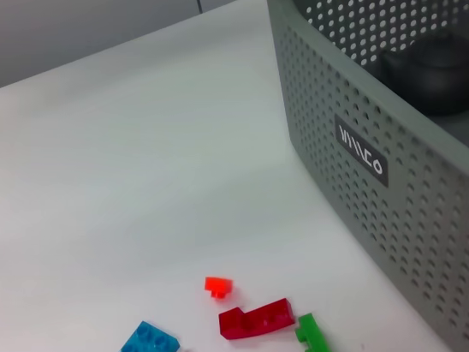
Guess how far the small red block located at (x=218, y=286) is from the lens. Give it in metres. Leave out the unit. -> 0.371
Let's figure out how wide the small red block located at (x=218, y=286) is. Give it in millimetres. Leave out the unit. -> 21
